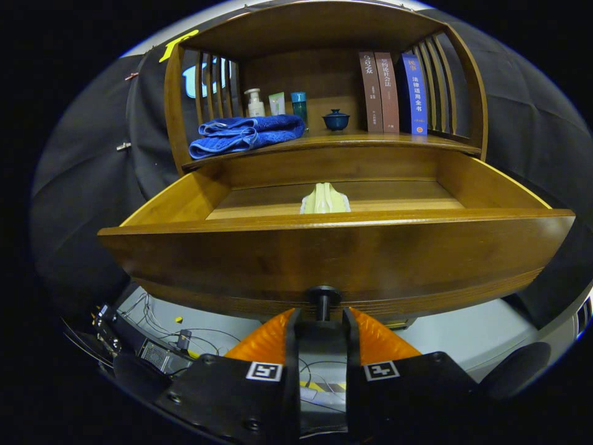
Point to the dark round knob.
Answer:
(323, 300)

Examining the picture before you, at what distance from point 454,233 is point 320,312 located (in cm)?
10.4

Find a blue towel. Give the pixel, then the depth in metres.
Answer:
[246, 135], 0.309 metres

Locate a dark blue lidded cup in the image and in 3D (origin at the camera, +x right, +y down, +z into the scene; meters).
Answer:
[335,119], at (0.090, -0.304, 0.448)

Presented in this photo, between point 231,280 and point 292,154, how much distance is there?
338 mm

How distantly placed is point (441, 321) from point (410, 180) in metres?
0.71

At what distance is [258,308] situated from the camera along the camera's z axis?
0.516 feet

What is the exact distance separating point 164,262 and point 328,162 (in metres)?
0.36

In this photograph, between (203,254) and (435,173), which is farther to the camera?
(435,173)

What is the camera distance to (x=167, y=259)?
152mm

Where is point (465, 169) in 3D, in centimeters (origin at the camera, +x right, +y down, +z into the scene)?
(28.4, -11.1, 24.5)

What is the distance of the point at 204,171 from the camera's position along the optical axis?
366mm

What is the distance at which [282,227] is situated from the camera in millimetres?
114

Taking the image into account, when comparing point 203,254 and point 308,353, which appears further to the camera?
point 308,353

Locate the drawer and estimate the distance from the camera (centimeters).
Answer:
(332,247), 11.6 centimeters

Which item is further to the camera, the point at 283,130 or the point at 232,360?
the point at 283,130

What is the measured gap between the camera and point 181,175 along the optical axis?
1.114ft

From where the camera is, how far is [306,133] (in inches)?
18.81

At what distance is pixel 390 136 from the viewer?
0.989 ft

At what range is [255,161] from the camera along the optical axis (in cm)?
42.6

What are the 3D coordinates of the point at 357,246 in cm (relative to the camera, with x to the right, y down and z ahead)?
(3.5, 1.6, 11.2)
